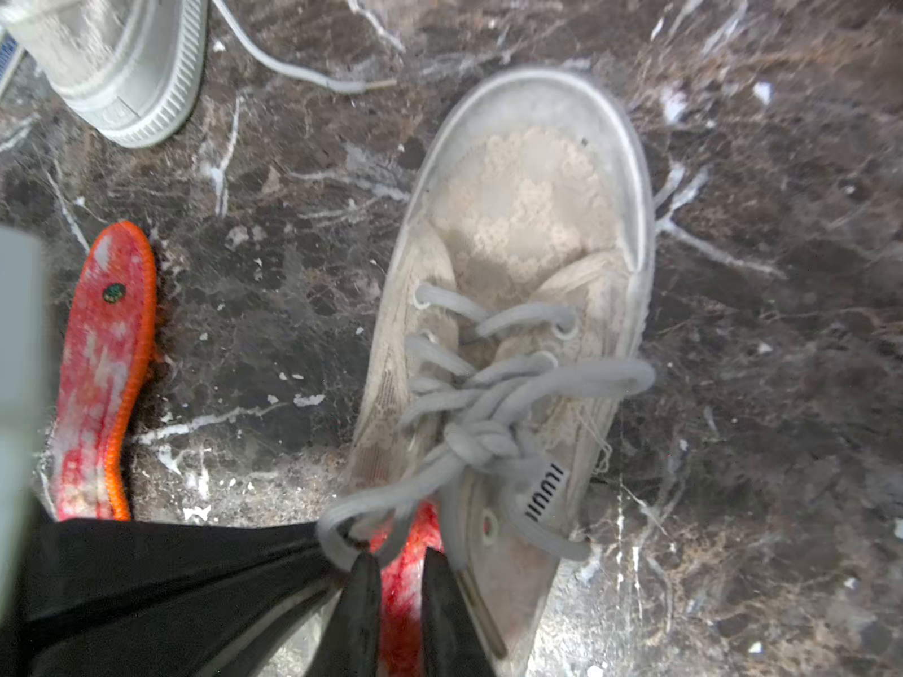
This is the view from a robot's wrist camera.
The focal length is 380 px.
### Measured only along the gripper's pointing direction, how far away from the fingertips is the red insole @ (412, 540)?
Close to 0.4 in.

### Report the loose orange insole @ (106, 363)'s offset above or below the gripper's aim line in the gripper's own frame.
Move the gripper 0.9 in down.

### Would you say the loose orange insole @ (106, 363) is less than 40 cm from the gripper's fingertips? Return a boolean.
true

